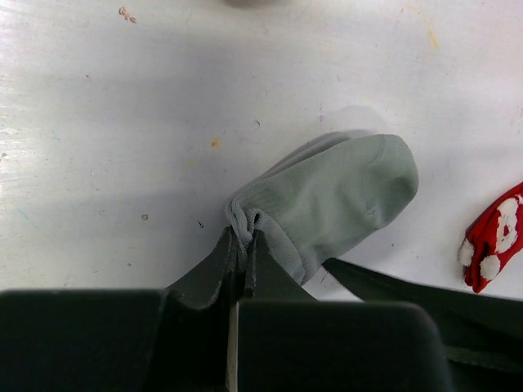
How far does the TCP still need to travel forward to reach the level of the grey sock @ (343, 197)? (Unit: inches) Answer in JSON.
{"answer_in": 1.1}
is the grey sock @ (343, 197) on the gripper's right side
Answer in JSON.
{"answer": true}
